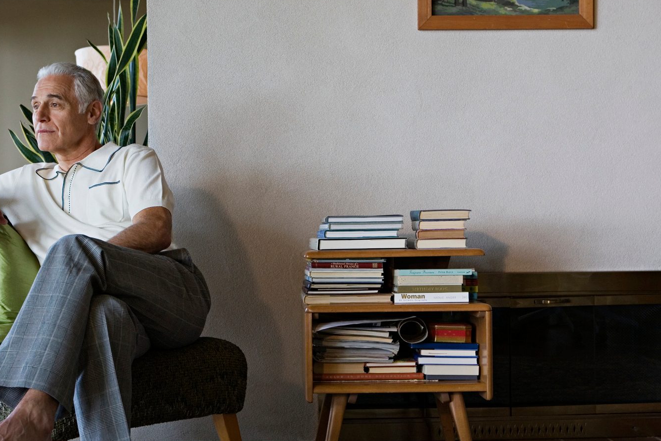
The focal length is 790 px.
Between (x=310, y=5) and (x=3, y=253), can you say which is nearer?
(x=3, y=253)

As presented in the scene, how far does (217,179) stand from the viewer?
2602 millimetres

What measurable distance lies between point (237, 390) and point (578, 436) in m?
1.32

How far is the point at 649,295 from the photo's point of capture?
2.72 meters

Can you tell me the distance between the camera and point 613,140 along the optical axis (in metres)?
2.73

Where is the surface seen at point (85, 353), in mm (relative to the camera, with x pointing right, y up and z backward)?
(-517, -281, -1639)

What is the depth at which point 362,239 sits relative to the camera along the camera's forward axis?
225cm

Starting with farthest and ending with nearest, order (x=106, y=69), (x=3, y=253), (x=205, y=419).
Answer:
(x=106, y=69) > (x=205, y=419) > (x=3, y=253)

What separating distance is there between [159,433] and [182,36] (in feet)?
4.29

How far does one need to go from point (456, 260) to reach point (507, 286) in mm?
189

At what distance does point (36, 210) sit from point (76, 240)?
23.6 inches

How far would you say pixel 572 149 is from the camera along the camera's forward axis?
2722 millimetres

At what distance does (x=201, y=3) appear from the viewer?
2.60m

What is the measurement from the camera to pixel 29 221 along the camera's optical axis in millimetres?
2209

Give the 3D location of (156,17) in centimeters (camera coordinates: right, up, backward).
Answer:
(-57, 66, -259)

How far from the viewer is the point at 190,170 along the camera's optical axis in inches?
102

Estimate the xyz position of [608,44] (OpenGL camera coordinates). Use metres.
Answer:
(0.93, 0.59, -2.73)

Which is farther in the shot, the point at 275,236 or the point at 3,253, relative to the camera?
the point at 275,236

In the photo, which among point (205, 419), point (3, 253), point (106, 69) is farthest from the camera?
point (106, 69)

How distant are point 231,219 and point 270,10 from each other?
70cm

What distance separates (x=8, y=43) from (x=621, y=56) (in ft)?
15.5

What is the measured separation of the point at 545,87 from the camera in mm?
2715
